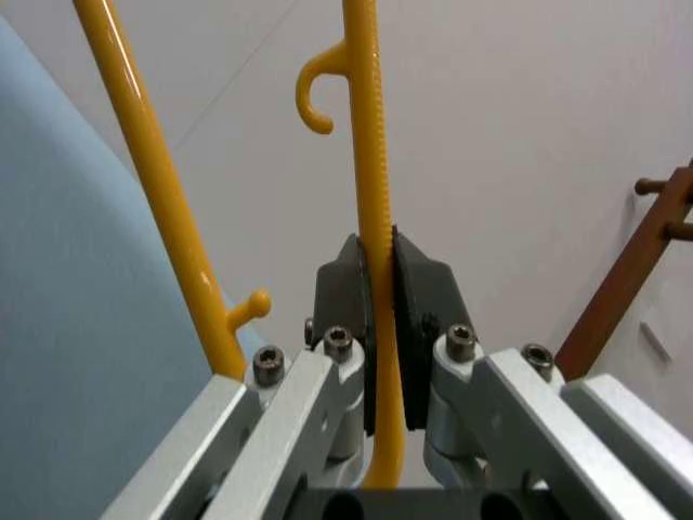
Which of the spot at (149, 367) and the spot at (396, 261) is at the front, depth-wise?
That's the spot at (396, 261).

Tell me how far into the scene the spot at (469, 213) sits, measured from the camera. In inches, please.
Looks like 25.7 inches.

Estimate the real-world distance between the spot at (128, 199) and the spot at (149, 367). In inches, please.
Roughly 7.7 inches in a straight line.

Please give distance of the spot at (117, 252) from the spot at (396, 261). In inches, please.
They're about 19.9 inches apart.

